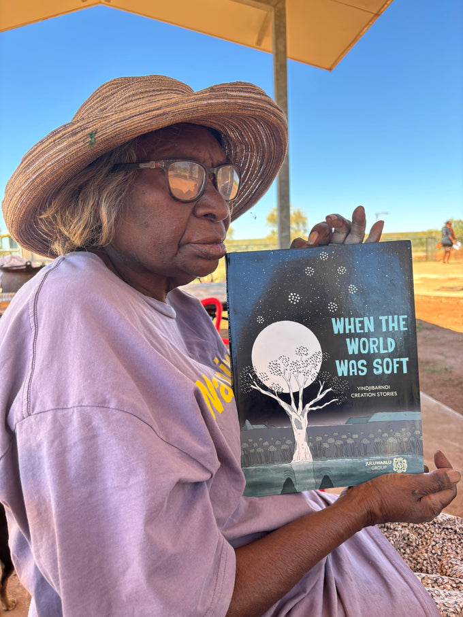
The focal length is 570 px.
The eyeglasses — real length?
About 158 mm, I think.
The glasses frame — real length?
About 157 mm, I think.
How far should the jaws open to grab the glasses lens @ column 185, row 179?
Close to 50 mm.
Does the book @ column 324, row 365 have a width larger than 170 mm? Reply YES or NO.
YES
